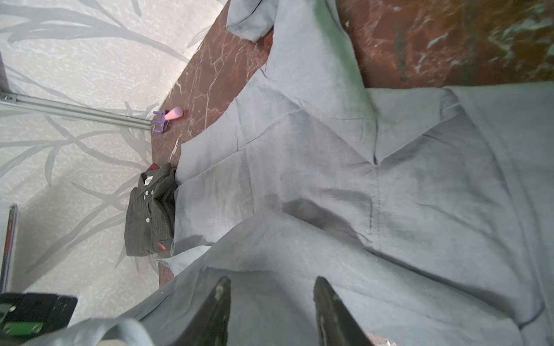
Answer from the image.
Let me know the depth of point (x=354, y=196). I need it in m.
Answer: Close to 0.210m.
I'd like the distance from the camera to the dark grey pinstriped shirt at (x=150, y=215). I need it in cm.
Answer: 56.0cm.
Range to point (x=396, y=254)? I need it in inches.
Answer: Depth: 6.7in.
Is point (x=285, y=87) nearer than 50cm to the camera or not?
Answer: yes
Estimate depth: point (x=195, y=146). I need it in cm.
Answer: 49.4cm from the camera.
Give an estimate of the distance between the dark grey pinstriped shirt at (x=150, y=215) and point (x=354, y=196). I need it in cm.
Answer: Close to 56.5cm.
